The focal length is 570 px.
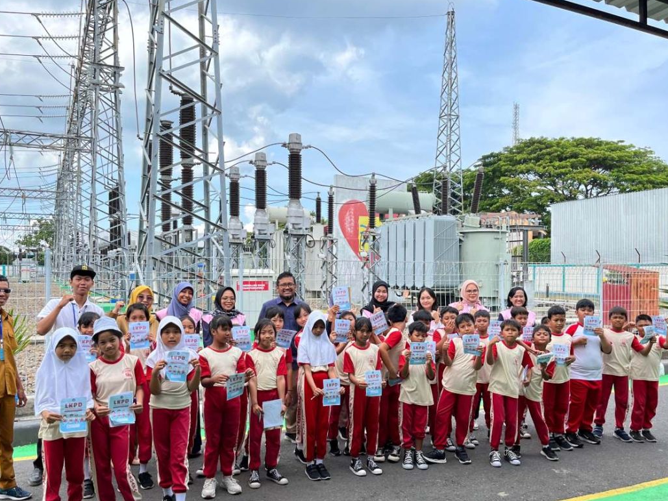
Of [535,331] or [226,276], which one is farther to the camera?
[226,276]

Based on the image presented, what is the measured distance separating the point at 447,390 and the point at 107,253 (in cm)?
2472

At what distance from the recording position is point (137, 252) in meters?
8.85

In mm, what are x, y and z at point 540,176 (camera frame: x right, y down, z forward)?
(13910, -4966, 38515)

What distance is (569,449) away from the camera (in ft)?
18.2

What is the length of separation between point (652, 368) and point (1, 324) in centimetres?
605

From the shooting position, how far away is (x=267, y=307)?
5636 millimetres

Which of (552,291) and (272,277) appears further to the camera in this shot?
(552,291)

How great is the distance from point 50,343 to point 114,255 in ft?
61.2

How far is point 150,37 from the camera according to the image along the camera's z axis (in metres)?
8.15

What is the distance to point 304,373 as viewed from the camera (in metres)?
4.88

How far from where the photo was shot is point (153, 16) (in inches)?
324

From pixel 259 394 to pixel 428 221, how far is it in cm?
1062

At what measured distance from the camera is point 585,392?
5.75m

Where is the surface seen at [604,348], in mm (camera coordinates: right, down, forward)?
(2759, 1005, 5840)

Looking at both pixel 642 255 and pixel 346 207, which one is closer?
pixel 346 207

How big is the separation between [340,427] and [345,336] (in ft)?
3.94

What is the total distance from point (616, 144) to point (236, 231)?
103 feet

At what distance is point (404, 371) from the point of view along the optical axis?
5.05 m

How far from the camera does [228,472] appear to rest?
14.9ft

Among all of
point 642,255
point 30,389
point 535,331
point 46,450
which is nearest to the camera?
point 46,450

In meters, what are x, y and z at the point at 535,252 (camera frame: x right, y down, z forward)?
(11.50, 0.13, 32.53)

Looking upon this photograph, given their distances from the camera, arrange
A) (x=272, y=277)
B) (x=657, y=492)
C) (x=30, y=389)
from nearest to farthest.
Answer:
(x=657, y=492) → (x=30, y=389) → (x=272, y=277)
